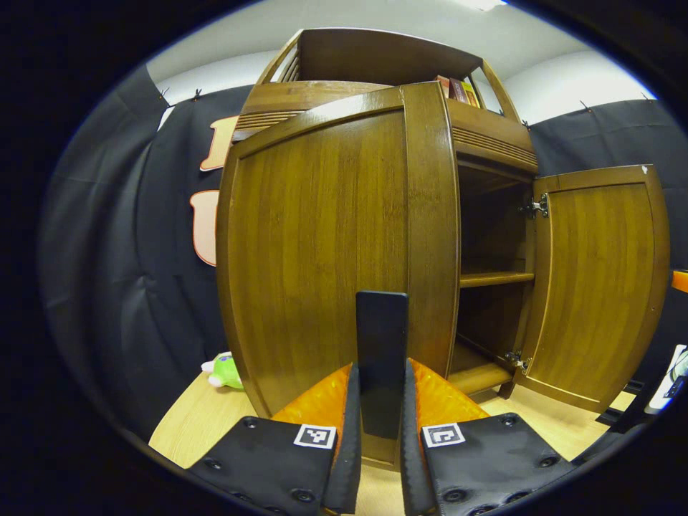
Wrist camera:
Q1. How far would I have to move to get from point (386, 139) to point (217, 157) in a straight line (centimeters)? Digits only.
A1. 86.8

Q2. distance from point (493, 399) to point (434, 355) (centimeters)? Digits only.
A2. 41.5

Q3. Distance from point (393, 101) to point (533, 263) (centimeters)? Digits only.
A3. 39.7

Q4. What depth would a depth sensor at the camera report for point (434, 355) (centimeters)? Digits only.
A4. 14.0

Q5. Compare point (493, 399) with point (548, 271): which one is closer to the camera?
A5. point (548, 271)

